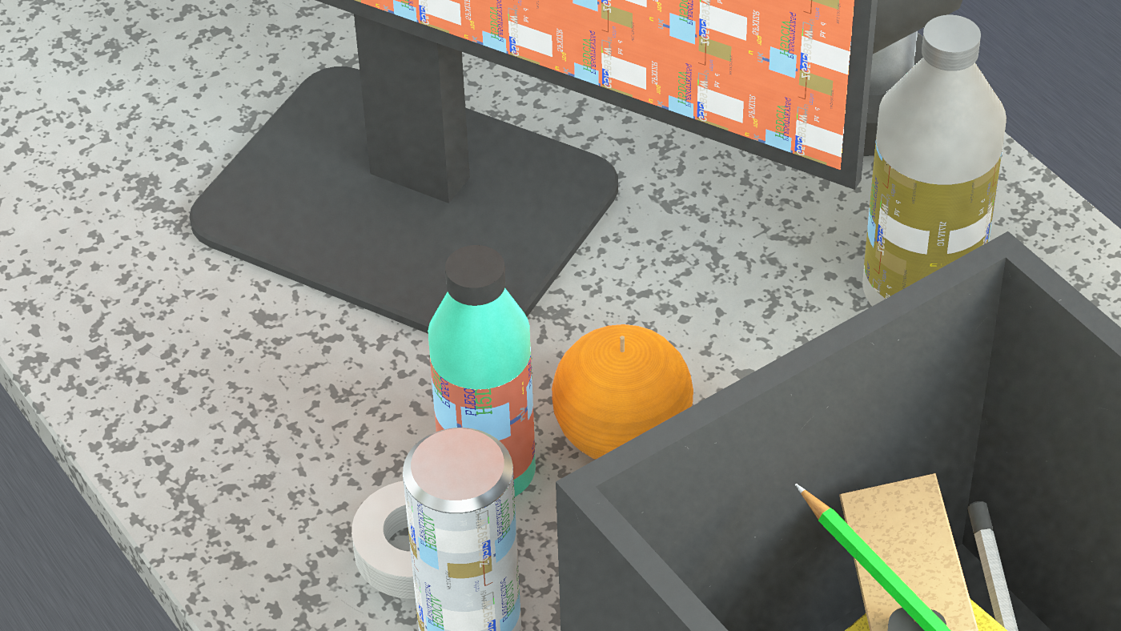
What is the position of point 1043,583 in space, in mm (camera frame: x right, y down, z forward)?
(245, 136, 1306)

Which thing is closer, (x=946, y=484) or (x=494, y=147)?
(x=946, y=484)

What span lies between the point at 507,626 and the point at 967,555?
0.249 metres

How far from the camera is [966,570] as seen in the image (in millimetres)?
1348

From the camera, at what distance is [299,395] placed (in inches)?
56.88

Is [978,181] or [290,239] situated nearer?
[978,181]

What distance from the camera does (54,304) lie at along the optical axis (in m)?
1.497

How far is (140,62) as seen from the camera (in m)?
1.641

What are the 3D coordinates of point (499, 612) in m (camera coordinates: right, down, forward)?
(-0.031, 0.148, 1.287)

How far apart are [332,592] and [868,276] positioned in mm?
362

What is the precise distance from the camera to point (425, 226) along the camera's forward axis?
152.0 cm

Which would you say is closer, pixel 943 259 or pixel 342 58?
pixel 943 259

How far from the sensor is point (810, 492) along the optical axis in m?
1.229

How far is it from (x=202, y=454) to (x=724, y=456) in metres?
0.373

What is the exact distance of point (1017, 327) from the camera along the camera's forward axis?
122.0cm

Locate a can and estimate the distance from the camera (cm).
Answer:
(463,532), 123.0 cm

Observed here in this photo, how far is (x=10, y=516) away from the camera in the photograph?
2.385 meters

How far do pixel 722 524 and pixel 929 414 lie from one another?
0.416 ft
